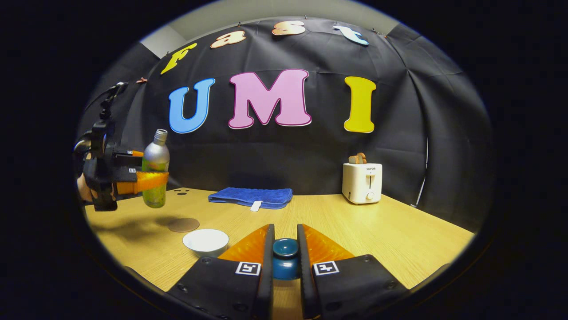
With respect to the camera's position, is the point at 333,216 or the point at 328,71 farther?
the point at 328,71

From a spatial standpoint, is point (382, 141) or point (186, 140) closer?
point (382, 141)

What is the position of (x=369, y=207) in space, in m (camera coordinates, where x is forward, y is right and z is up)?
(0.416, 0.298, -0.174)

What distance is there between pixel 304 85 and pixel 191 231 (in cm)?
73.7

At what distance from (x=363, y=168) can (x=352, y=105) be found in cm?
33.6

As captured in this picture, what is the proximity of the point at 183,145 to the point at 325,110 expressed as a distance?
776 millimetres

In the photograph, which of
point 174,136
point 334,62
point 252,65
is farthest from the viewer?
point 174,136

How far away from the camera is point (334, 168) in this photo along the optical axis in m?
0.633

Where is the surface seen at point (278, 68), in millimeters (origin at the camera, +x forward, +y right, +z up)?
(544, -31, 525)

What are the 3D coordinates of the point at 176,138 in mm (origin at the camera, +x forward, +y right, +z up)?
(652, -640, 173)

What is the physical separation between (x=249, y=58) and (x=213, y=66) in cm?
22.5

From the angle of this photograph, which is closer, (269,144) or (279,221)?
(279,221)

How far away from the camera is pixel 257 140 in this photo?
2.070ft

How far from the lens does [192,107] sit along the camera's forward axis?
61.0cm

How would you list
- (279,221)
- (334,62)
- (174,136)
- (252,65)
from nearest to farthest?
(279,221)
(334,62)
(252,65)
(174,136)

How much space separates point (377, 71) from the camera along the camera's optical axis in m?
0.469

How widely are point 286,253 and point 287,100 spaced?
0.624 meters

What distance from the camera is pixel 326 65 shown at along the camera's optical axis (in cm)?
51.1

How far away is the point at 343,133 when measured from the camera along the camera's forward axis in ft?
1.923

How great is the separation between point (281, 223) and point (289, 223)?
0.024m

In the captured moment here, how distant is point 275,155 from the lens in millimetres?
640

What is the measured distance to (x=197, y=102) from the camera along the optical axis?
1.977ft

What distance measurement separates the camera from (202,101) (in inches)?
23.66
